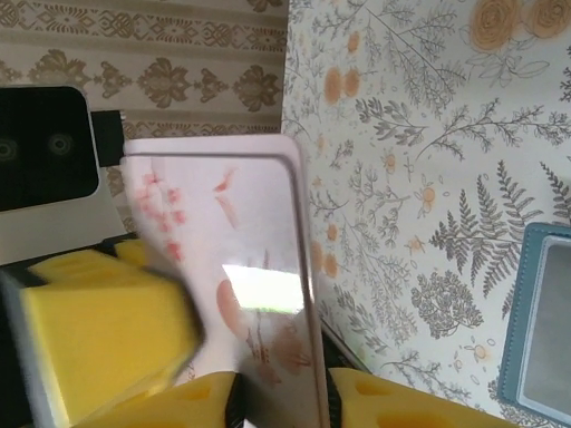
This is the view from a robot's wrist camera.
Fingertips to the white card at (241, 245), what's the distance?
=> Approximately 1.3 in.
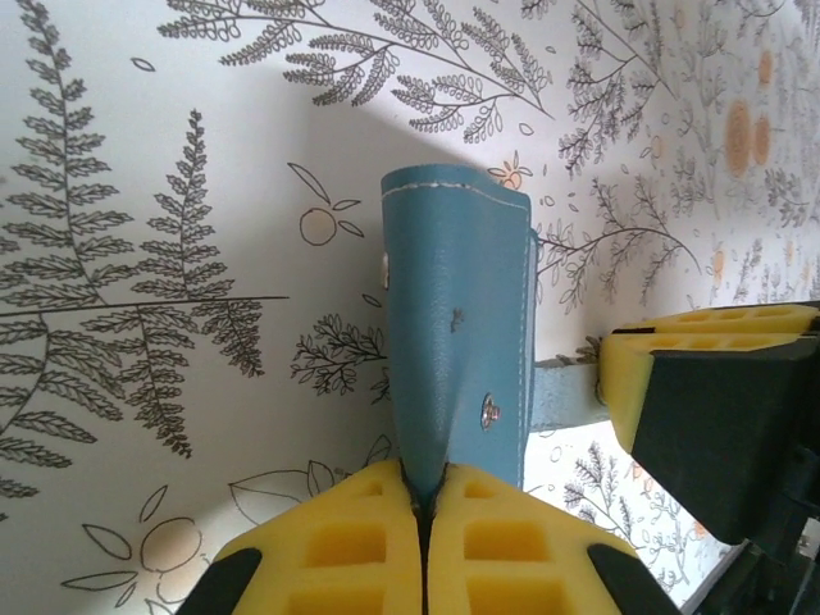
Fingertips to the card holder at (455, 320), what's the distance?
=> Approximately 1.4 in.
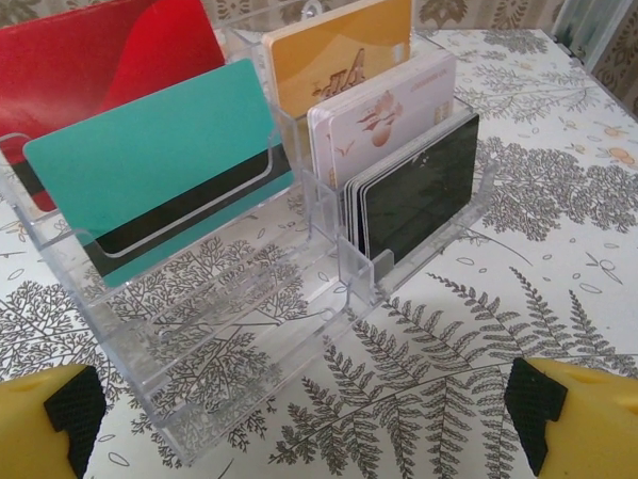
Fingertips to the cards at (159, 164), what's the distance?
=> Approximately 3.6 in.
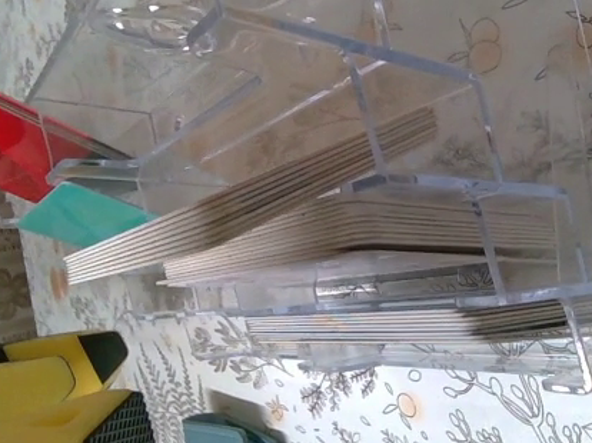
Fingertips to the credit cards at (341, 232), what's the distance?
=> Approximately 1.2 in.
